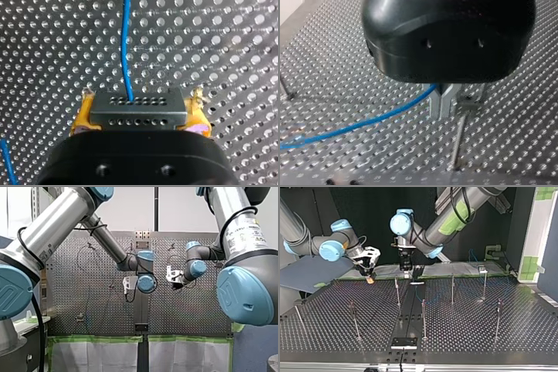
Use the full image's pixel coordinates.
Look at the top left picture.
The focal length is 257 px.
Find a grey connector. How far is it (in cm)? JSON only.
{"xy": [127, 116], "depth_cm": 11.2}
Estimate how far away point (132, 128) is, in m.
0.116
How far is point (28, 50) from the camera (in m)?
0.369
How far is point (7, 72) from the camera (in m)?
0.397
